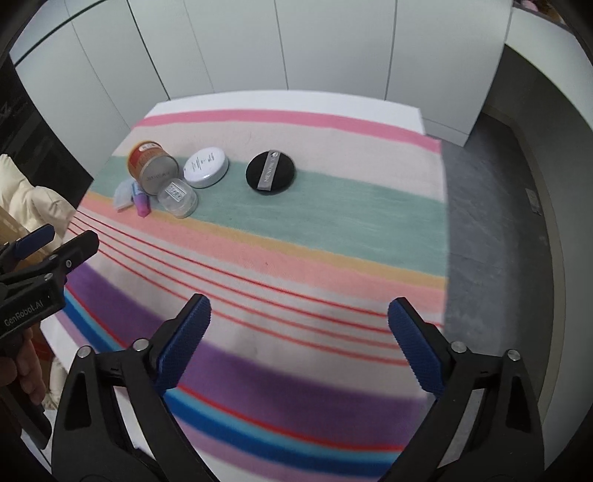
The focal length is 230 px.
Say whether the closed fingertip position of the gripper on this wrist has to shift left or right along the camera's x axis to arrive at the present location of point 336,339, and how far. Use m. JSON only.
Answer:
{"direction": "right", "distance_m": 0.030}

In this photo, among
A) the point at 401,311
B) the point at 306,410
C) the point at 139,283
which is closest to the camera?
the point at 401,311

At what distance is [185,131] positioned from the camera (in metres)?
0.311

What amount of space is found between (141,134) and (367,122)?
15.95 inches

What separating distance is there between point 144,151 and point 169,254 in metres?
0.133

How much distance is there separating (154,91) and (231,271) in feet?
5.097

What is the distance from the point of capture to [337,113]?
289 mm

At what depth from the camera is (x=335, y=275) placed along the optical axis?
0.189 m

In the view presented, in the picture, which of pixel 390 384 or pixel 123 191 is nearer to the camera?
pixel 390 384

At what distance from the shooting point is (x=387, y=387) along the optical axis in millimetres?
141

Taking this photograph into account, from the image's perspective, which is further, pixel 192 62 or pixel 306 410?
pixel 192 62

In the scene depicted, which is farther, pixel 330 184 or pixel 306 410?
pixel 330 184

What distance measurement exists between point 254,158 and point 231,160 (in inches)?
1.54

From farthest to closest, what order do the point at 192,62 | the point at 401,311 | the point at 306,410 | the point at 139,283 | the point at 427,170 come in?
the point at 192,62, the point at 427,170, the point at 139,283, the point at 306,410, the point at 401,311

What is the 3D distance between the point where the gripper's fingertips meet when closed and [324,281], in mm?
62

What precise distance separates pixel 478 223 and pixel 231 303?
905 millimetres

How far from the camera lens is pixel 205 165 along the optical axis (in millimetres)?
242

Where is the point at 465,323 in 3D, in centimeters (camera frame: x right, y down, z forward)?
(52.7, 28.3, 53.3)

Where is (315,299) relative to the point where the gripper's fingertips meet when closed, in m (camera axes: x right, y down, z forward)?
(0.013, 0.017, 0.052)

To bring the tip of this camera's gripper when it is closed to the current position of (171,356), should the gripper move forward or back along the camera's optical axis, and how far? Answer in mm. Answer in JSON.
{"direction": "back", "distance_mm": 63}

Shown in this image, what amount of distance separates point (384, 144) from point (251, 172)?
6.49 inches

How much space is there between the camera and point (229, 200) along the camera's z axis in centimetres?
23.5

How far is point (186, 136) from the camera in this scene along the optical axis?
303mm

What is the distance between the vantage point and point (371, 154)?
9.73 inches

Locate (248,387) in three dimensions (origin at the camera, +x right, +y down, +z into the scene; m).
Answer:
(-0.040, 0.124, 0.151)

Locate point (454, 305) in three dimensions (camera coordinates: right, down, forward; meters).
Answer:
(0.489, 0.225, 0.565)

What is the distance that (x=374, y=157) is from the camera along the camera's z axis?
0.245 metres
